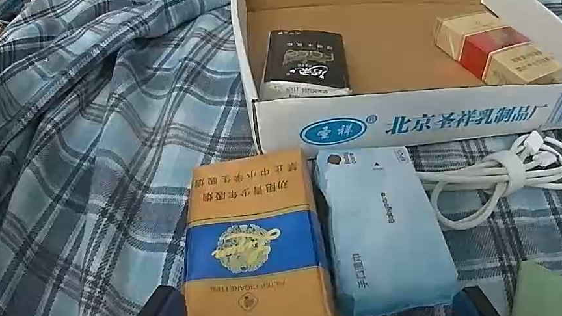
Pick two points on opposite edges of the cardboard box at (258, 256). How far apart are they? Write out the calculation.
Actual size: about 5.3 cm
Endpoints: (185, 266), (323, 248)
Size in pixels = sqrt((323 - 185)^2 + (266 - 248)^2) = 139 px
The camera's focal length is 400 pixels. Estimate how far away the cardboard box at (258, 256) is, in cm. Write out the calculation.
Distance = focal length * actual size / size in pixels = 400 * 5.3 / 139 = 15.3 cm
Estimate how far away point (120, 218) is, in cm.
17.2
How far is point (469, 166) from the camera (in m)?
0.209
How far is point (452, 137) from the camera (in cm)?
21.0
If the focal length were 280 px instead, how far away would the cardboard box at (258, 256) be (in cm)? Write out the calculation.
Distance = focal length * actual size / size in pixels = 280 * 5.3 / 139 = 10.7 cm
